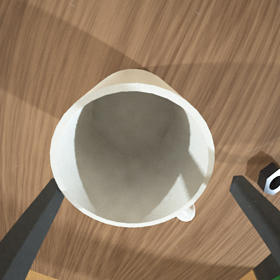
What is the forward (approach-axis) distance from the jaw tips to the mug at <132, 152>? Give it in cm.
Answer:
Close to 7.1 cm.
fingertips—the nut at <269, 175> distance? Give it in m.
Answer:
The gap is 0.157 m.
